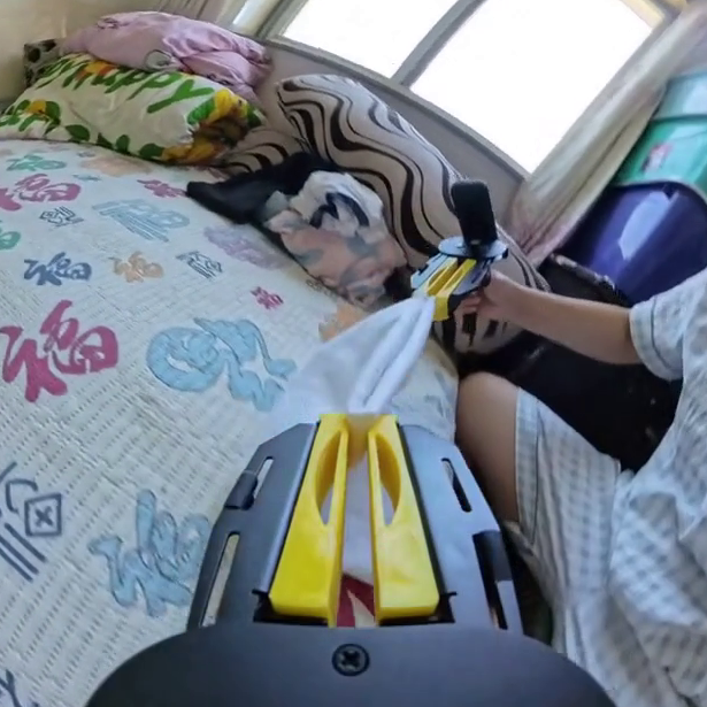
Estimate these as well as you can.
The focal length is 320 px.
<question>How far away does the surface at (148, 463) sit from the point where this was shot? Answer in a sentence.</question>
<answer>Along the camera's viewing axis, the surface at (148, 463) is 8.2 inches out.</answer>
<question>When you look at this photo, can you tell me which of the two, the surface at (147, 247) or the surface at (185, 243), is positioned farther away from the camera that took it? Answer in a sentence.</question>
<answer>Of the surface at (147, 247) and the surface at (185, 243), the one with the larger depth is the surface at (185, 243).</answer>
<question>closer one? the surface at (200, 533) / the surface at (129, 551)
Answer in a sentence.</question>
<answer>Looking at the surface at (200, 533) and the surface at (129, 551), the camera sits closer to the surface at (129, 551).</answer>
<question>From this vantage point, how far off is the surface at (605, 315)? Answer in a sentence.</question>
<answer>Along the camera's viewing axis, the surface at (605, 315) is 16.1 inches out.</answer>
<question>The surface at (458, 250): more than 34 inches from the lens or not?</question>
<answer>no</answer>
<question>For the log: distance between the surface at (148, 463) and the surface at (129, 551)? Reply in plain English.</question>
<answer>Straight-line distance, the surface at (148, 463) to the surface at (129, 551): 2.8 inches.</answer>
